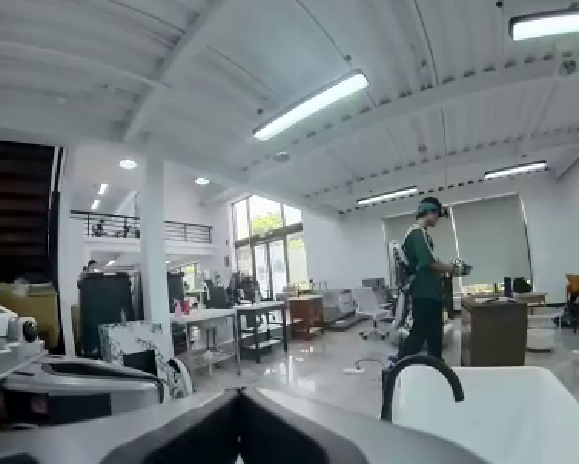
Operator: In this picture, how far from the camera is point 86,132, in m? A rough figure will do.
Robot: roughly 1.87 m
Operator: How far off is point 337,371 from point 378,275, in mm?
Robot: roughly 3643 mm
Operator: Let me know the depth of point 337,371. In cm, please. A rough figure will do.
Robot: roughly 255 cm
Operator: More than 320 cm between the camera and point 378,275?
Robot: yes
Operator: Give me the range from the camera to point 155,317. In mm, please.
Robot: roughly 2114 mm
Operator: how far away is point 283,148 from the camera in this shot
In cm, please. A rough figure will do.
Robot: roughly 348 cm
